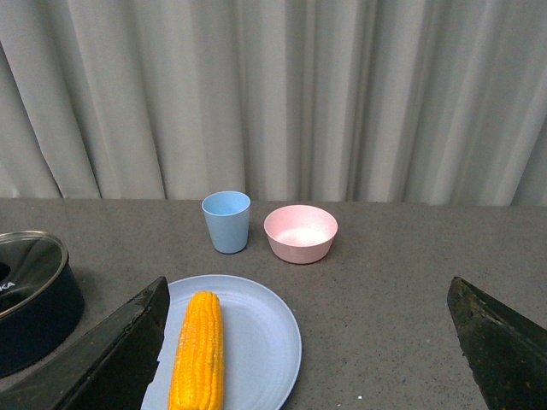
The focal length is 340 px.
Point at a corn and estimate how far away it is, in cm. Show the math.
Position in the image: (197, 351)
Endpoints: (177, 350), (224, 351)
Size in pixels = √((224 − 177)² + (351 − 350)²) = 47 px
Actual size ≈ 4.9 cm
Distance = focal length × actual size ÷ size in pixels = 340 × 4.9 ÷ 47 = 35.4 cm
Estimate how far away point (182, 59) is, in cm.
58.1
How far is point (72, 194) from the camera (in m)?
0.734
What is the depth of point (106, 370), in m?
0.069
